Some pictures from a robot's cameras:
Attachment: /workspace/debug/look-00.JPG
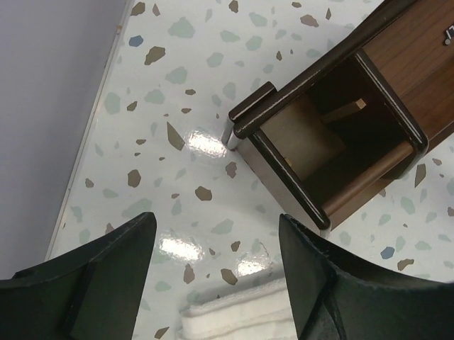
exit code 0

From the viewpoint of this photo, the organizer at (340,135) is 24.1 cm away.
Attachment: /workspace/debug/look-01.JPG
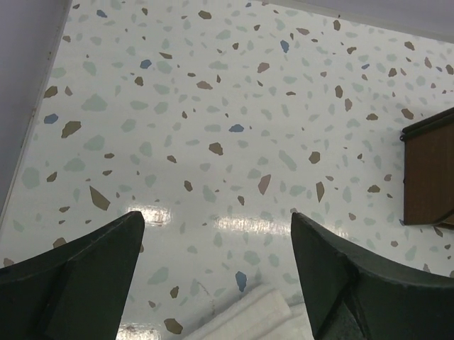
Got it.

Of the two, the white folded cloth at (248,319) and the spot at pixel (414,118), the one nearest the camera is the white folded cloth at (248,319).
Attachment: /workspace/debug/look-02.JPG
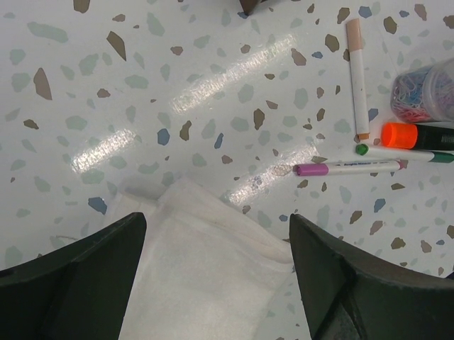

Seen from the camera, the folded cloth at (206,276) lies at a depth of 25.7 cm.
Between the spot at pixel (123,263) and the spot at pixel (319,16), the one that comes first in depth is the spot at pixel (123,263).
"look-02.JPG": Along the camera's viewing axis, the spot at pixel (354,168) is 29.9 cm out.
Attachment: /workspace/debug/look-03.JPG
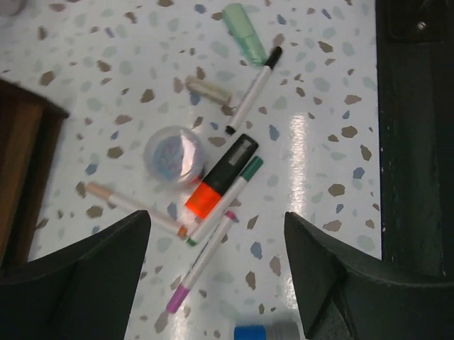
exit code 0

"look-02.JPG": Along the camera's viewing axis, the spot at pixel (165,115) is 26.3 cm out.
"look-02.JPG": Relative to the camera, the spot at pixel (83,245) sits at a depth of 9.4 cm.
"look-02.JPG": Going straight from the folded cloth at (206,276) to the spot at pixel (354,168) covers 19.2 cm.
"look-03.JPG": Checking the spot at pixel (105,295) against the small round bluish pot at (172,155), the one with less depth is the spot at pixel (105,295).
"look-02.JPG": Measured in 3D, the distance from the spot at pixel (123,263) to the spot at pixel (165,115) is 17.5 cm.
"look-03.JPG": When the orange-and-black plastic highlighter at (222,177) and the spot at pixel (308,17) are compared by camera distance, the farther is the spot at pixel (308,17).
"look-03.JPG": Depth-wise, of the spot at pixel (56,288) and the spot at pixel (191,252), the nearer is the spot at pixel (56,288).
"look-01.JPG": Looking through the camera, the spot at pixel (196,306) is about 29.6 cm away.
